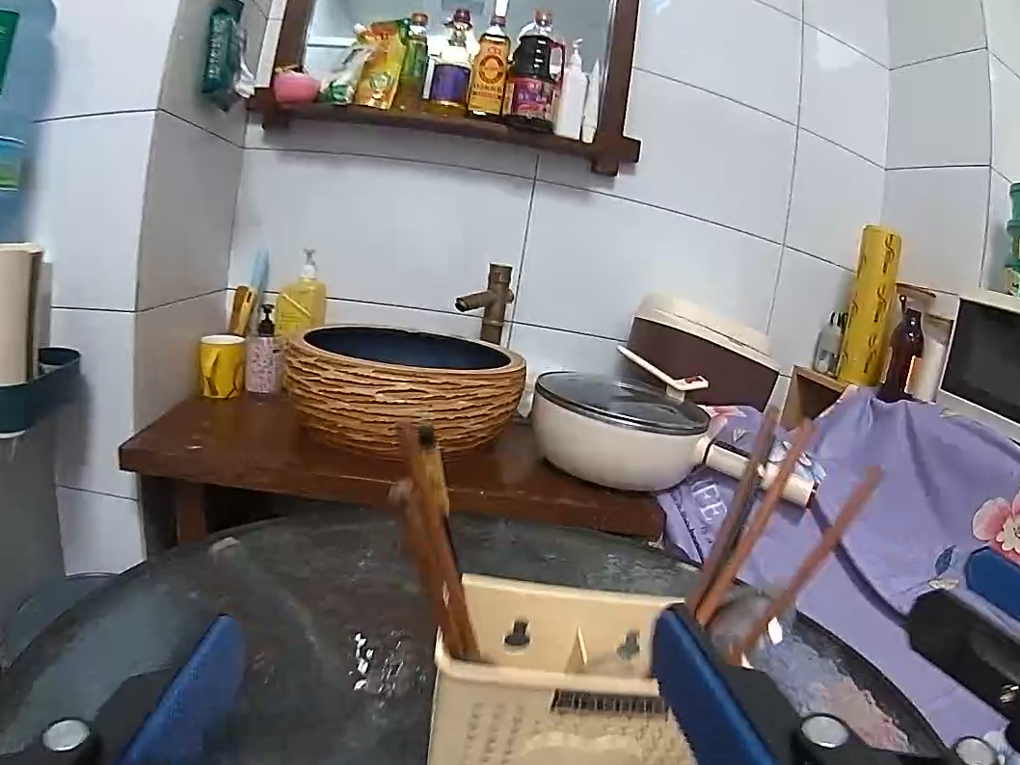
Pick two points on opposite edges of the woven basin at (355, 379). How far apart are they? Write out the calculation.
Physical size ≈ 34.3 cm
Edges: (285, 380), (515, 406)
Size in pixels = sqrt((515 - 285)^2 + (406 - 380)^2) = 231 px
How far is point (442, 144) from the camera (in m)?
1.065
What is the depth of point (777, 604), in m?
0.232
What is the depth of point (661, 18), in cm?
96.6
